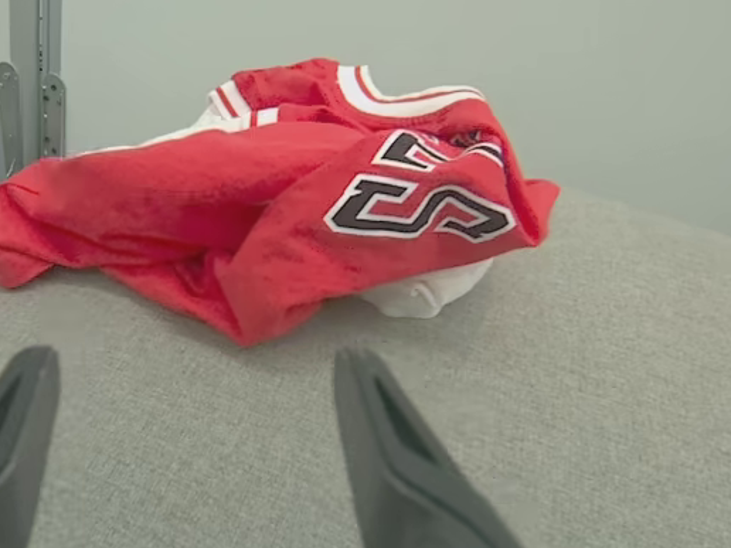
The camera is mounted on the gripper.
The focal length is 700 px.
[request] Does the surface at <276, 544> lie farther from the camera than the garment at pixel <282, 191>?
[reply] no
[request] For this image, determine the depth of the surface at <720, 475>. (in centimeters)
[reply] The camera is 30.4 centimeters from the surface at <720, 475>.
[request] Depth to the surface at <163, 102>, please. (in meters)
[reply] Roughly 0.924 meters from the viewpoint.
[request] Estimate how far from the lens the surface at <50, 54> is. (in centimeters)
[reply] 90.6 centimeters from the camera.
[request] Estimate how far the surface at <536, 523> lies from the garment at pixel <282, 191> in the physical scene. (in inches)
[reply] Around 6.0 inches.
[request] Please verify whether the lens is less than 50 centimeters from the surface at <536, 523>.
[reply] yes
